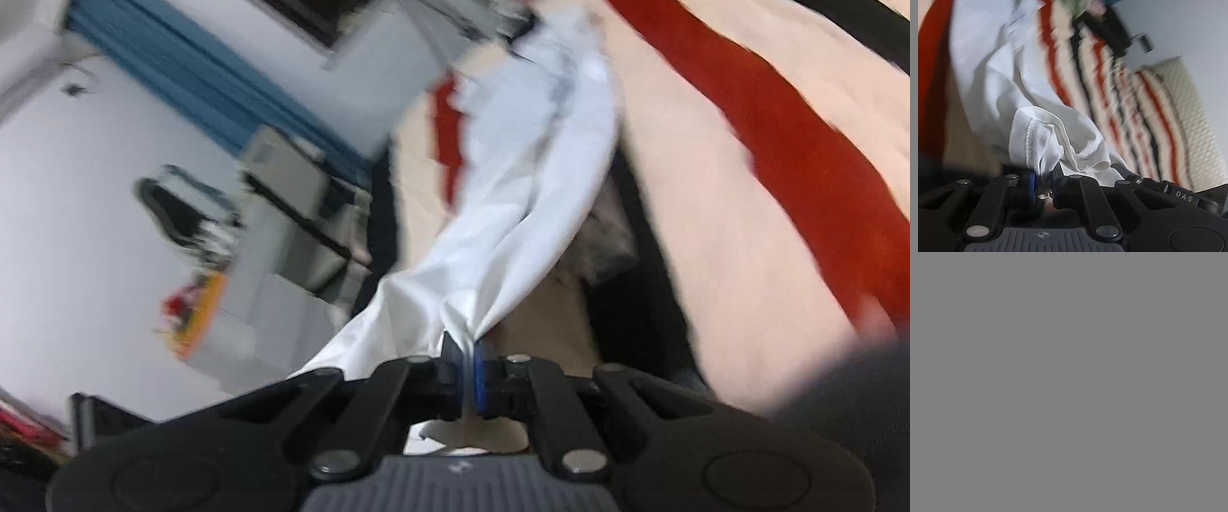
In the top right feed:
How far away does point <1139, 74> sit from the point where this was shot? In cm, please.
Approx. 170.8 centimetres
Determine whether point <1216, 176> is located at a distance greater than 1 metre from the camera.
Yep
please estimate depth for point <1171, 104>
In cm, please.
Approx. 162.4 centimetres
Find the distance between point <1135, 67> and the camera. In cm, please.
Approx. 201.5 centimetres
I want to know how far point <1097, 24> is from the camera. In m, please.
Approx. 1.554 metres
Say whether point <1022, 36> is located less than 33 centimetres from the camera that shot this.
Nope
